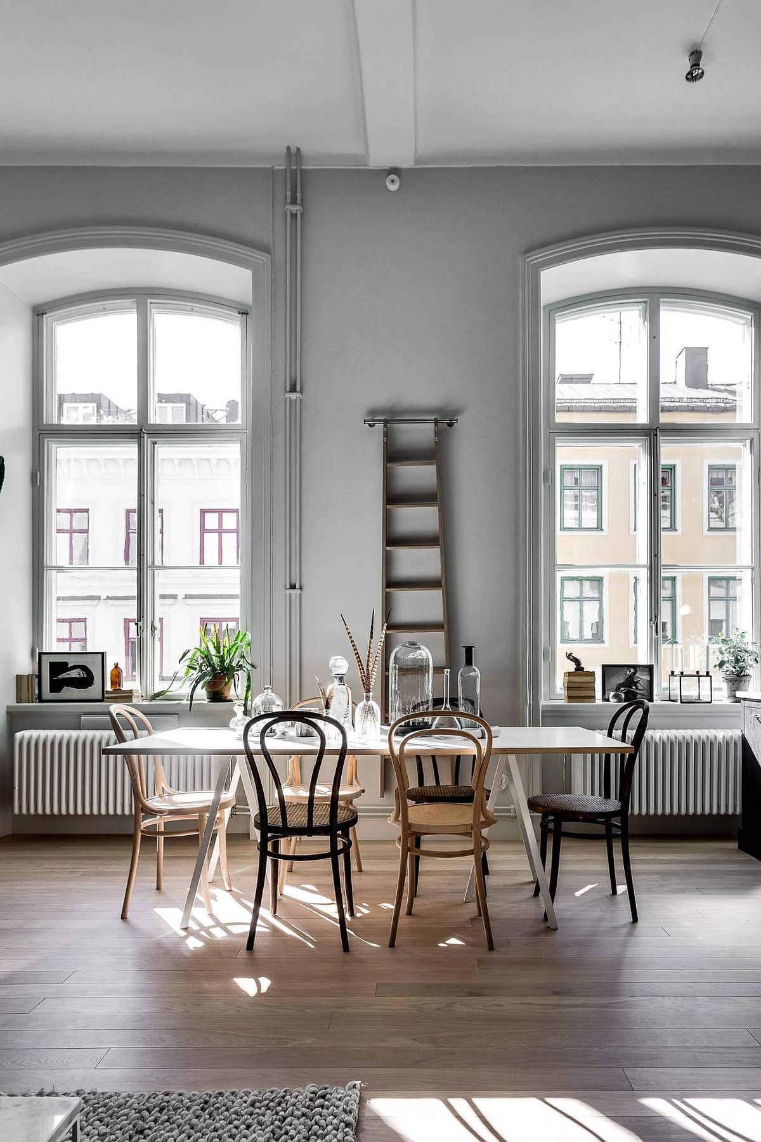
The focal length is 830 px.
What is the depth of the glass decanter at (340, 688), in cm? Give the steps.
Endpoints: (340, 655), (341, 724)
Physical size ≈ 32.0 cm
Size in pixels = √((341 - 340)² + (724 - 655)²) = 69 px
Depth = focal length × physical size / size in pixels = 830 × 32.0 / 69 = 384.9 cm
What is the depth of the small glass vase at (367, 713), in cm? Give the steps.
Endpoints: (367, 693), (367, 740)
Physical size ≈ 21.7 cm
Size in pixels = 740 - 693 = 47 px
Depth = focal length × physical size / size in pixels = 830 × 21.7 / 47 = 383.2 cm
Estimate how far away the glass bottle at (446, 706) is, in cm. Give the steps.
Endpoints: (446, 668), (446, 729)
Physical size ≈ 29.9 cm
Size in pixels = 729 - 668 = 61 px
Depth = focal length × physical size / size in pixels = 830 × 29.9 / 61 = 406.8 cm
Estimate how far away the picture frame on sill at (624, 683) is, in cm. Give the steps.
Endpoints: (601, 683), (653, 683)
Physical size ≈ 32.6 cm
Size in pixels = 653 - 601 = 52 px
Depth = focal length × physical size / size in pixels = 830 × 32.6 / 52 = 520.3 cm
